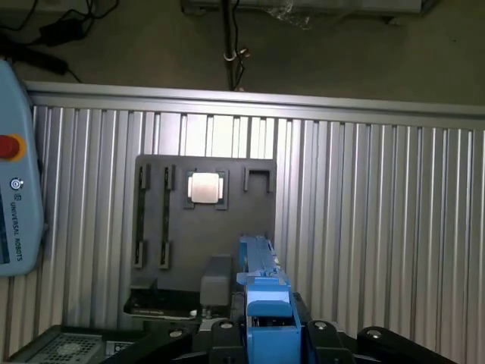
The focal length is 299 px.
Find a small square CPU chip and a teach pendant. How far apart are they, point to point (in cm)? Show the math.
Small square CPU chip: pixel (205, 187), depth ~ 41.9 cm
Teach pendant: pixel (11, 190), depth ~ 39.7 cm
Offset in the image plane ~ 26.0 cm
Depth offset = 41.9 - 39.7 = 2.2 cm
Distance = sqrt(offset in the image plane**2 + depth offset**2) = sqrt(26.0**2 + 2.2**2) = 26.1 cm
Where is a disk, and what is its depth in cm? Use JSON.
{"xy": [261, 291], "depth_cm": 10.9}
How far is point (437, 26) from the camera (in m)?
1.320
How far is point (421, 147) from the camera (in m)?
0.453
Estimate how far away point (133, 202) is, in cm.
42.8
